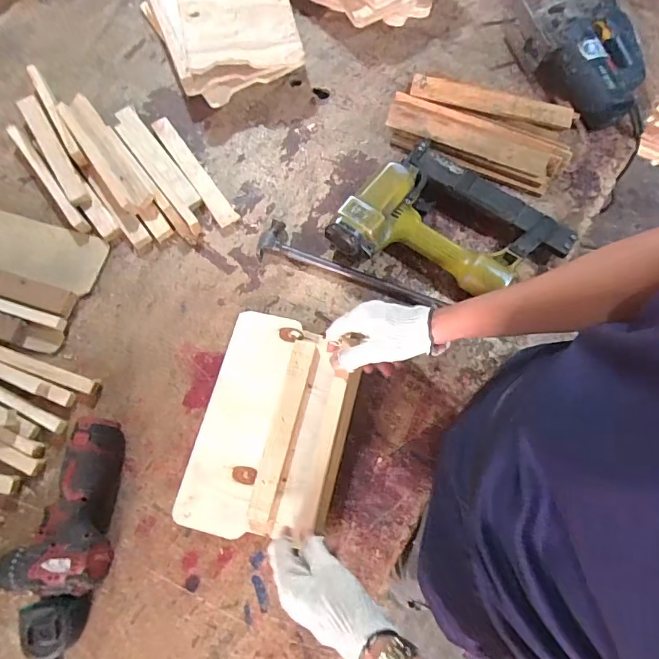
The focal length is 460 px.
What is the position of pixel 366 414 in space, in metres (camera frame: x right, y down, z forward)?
(0.049, 0.112, 0.608)

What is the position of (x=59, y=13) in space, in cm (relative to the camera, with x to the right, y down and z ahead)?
(-49.3, -57.7, 83.8)

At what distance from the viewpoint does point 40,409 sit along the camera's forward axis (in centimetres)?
60.0

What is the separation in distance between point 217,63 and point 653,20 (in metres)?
0.73

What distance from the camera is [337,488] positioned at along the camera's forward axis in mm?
579

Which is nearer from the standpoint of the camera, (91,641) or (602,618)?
(602,618)

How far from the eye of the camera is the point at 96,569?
20.18 inches

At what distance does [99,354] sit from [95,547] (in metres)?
0.25

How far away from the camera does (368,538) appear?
1.836ft

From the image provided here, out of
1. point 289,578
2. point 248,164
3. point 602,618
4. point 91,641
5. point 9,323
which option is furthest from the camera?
point 248,164

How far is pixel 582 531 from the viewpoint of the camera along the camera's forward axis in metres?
0.27

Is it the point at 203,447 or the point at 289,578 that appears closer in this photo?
the point at 289,578

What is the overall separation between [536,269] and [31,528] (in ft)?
2.45

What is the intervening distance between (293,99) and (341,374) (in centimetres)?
49.7

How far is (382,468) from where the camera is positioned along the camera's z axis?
0.59 meters

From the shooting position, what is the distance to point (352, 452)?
592 millimetres

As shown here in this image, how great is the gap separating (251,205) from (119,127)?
253 millimetres

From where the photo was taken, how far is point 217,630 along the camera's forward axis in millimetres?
529

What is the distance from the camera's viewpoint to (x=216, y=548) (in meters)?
0.56

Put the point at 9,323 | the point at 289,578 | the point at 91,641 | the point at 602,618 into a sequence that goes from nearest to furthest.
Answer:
the point at 602,618 → the point at 289,578 → the point at 91,641 → the point at 9,323

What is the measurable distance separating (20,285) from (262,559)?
1.621ft

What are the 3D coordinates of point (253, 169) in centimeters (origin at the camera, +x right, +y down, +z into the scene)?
(-12.0, -25.3, 72.7)

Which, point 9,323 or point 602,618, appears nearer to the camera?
point 602,618
